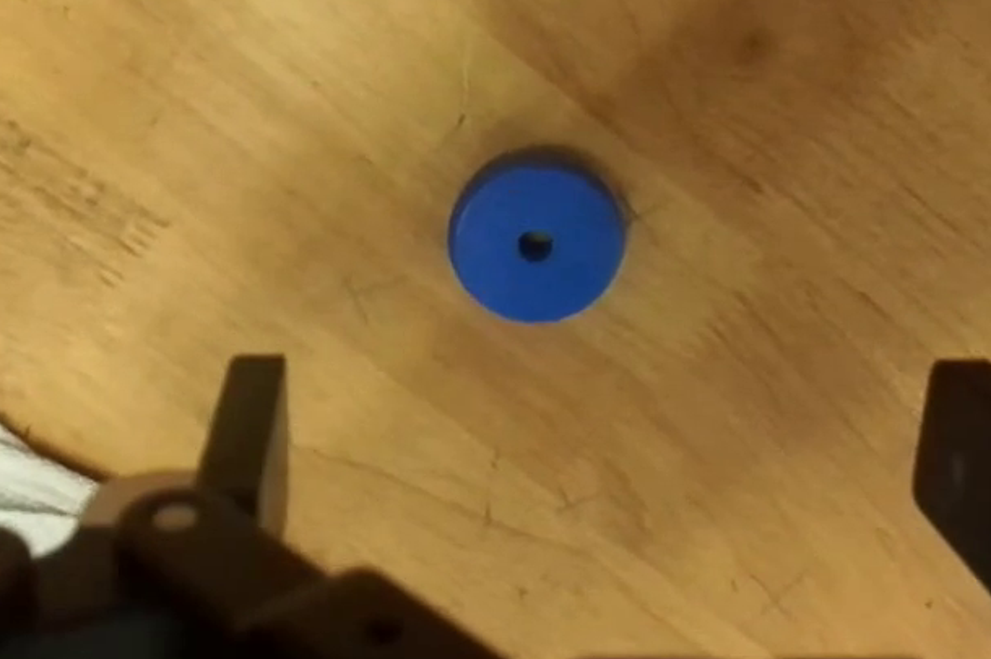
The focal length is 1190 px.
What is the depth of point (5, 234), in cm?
27.4
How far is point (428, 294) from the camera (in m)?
0.272
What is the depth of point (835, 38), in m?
0.248
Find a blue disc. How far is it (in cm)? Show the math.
Pixel: (541, 215)
Opposite edges: (470, 181), (602, 295)
Apparent size = √((602 − 470)² + (295 − 181)²) = 174 px
Actual size ≈ 3.8 cm
Distance from the camera = focal length × actual size / apparent size = 1190 × 3.8 / 174 = 26.0 cm
